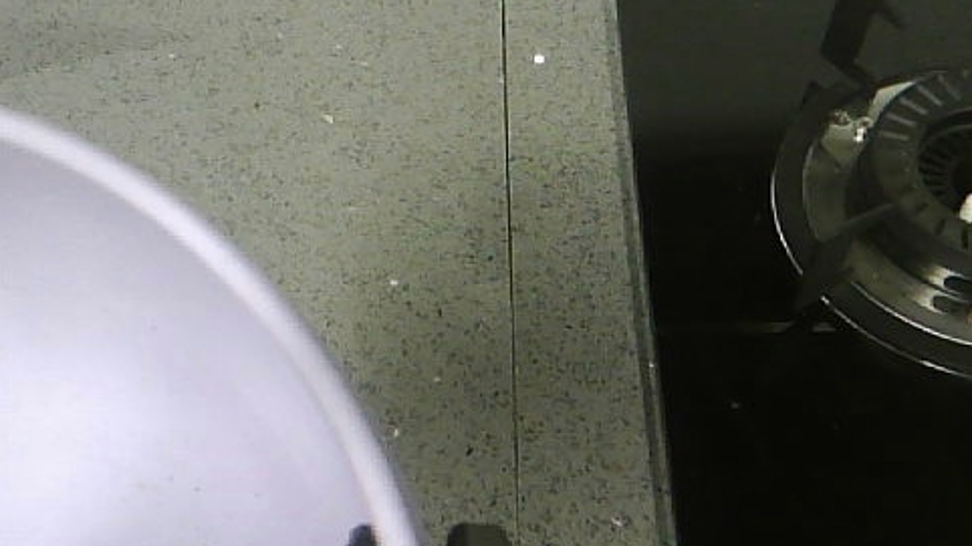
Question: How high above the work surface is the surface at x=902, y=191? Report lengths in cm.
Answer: about 3.4 cm

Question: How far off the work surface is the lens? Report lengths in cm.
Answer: about 37.1 cm

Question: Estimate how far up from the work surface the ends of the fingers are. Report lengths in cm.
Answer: about 25.3 cm

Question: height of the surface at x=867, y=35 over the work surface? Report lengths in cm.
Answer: about 1.8 cm

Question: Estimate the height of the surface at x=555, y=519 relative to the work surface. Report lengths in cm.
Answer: about 0.0 cm

